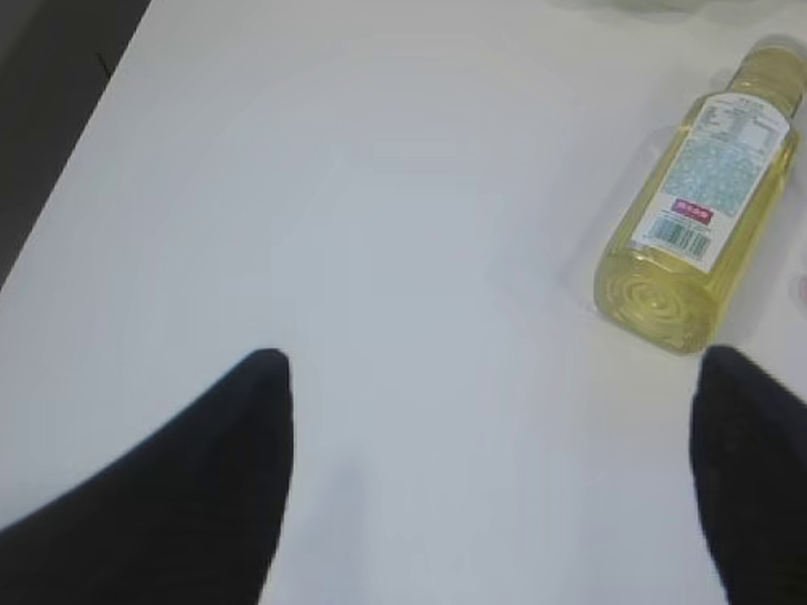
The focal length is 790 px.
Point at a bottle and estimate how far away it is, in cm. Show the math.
Position in the image: (677, 252)
Edge pixels: (661, 159), (768, 213)
Apparent span = sqrt((768 - 661)^2 + (213 - 159)^2) = 120 px
Physical span ≈ 5.7 cm
Distance = focal length * physical span / apparent span = 790 * 5.7 / 120 = 37.5 cm
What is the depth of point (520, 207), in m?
0.450
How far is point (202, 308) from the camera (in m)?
0.406
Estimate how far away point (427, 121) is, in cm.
49.2
